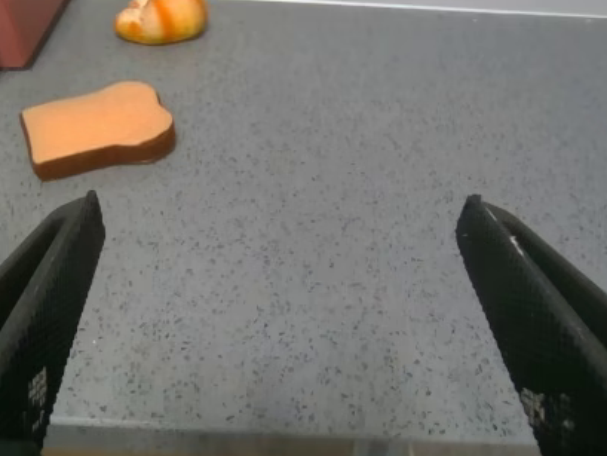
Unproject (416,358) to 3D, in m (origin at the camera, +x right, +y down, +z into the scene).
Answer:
(0.065, 0.077, 0.291)

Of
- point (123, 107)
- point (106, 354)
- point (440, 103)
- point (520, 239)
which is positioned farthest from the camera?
point (440, 103)

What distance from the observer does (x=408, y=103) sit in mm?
486

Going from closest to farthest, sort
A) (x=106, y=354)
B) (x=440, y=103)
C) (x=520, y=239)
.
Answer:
(x=520, y=239), (x=106, y=354), (x=440, y=103)

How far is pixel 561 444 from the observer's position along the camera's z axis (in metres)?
0.088

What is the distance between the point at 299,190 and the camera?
0.380m

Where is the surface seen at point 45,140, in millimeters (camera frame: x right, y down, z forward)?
(-203, -69, 357)

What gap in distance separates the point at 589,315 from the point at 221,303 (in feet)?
0.766

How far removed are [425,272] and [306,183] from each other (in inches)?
4.51

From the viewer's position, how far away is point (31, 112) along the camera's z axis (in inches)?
14.91

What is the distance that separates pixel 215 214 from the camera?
35.3 cm

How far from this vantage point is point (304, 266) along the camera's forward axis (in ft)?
1.080

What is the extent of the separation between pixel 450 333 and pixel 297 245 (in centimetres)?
11.2

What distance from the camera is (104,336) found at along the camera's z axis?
273 mm

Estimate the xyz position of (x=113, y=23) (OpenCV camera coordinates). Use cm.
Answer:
(-22.5, -24.3, 54.8)

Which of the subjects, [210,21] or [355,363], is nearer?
[355,363]

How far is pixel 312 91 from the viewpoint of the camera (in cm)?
48.5

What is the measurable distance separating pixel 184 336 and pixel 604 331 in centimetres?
23.2

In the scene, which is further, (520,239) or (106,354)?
(106,354)

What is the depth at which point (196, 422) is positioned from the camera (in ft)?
0.811

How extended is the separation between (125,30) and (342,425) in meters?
0.459

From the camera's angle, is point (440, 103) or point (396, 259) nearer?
point (396, 259)

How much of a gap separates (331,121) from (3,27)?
32.1 centimetres
